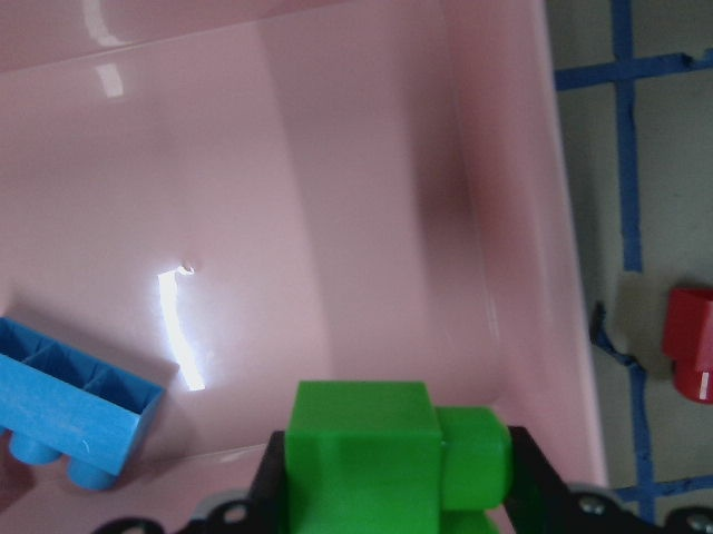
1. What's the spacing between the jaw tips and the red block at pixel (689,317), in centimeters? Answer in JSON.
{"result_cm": 18.4}
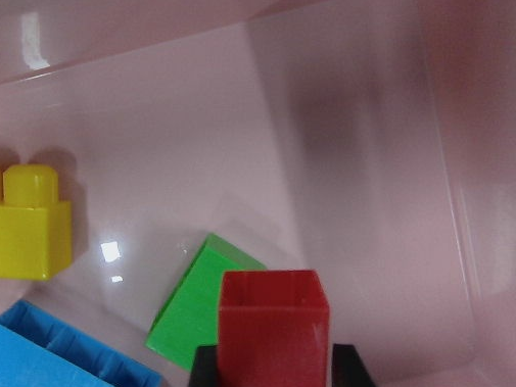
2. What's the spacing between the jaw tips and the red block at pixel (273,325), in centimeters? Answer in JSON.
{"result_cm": 3.7}
